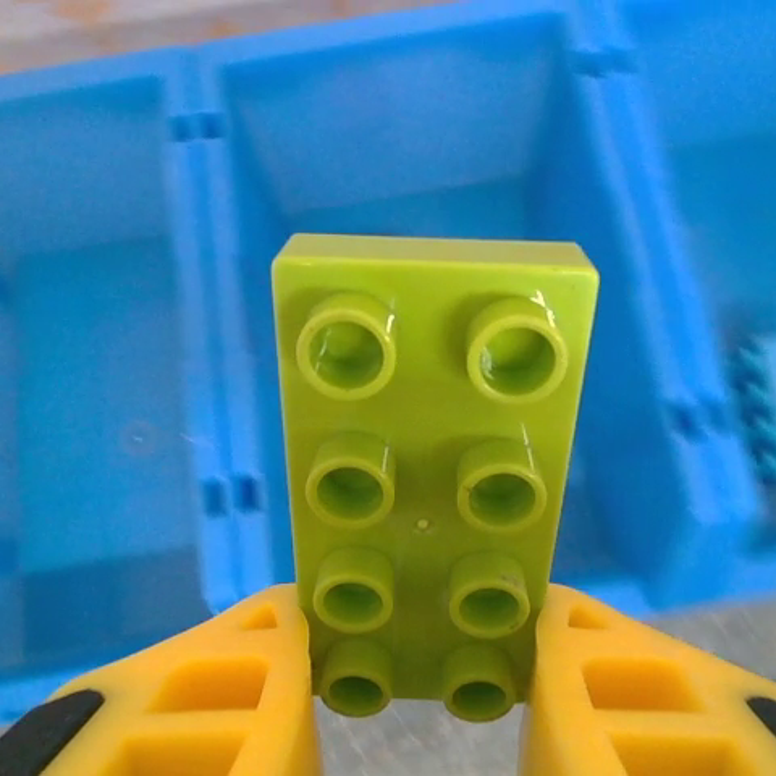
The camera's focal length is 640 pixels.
### I need the width of the green brick at (432, 354).
3.3 cm.

### At what distance from the camera does the green brick at (432, 354) appear?
7.0 cm.

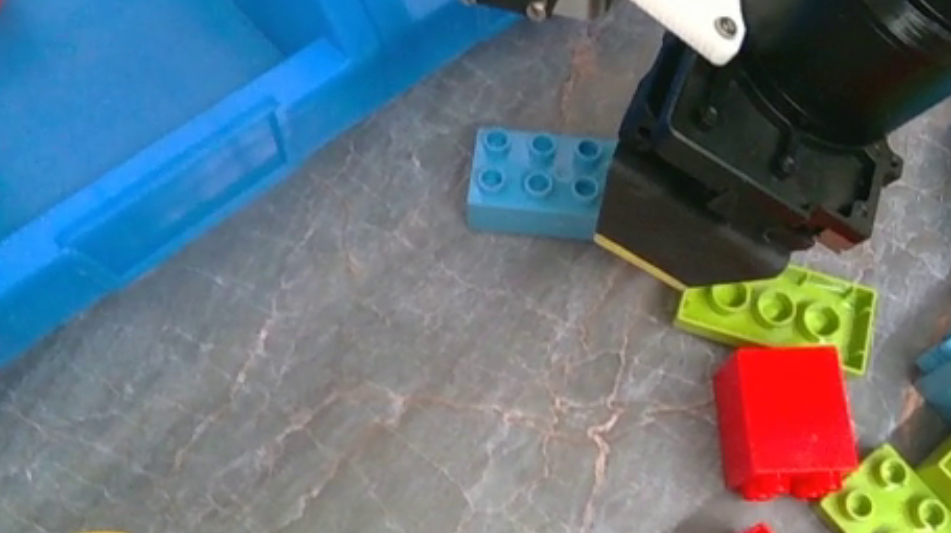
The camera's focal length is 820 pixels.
### I need the width of the red lego at (784, 423).
4.0 cm.

### At what distance from the camera does the red lego at (784, 423) appear?
24.3 cm.

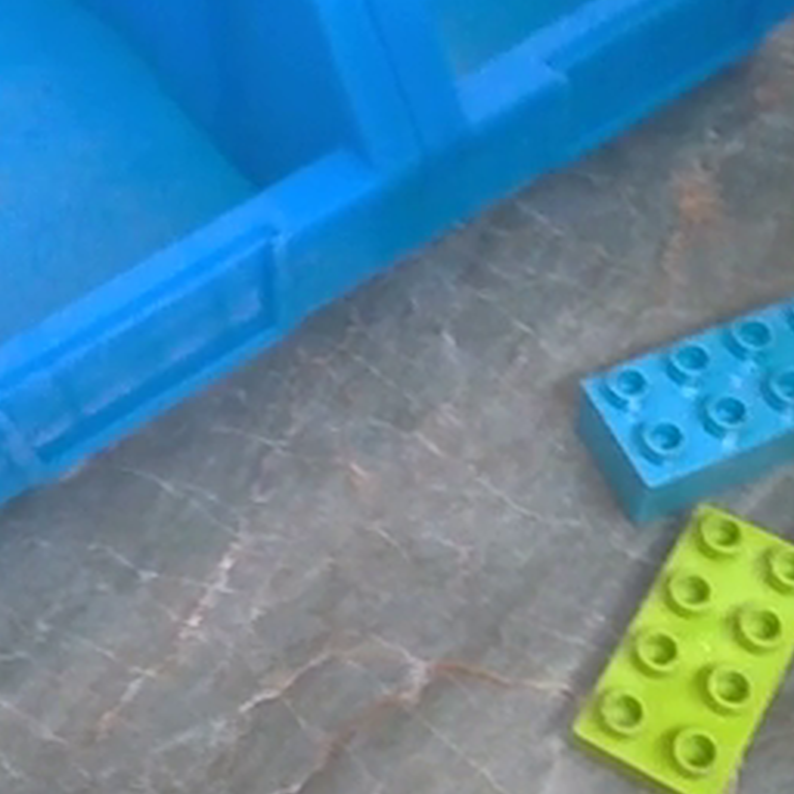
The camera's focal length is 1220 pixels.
### At what distance from the camera does the green brick at (686, 690) appear?
25.7 cm.

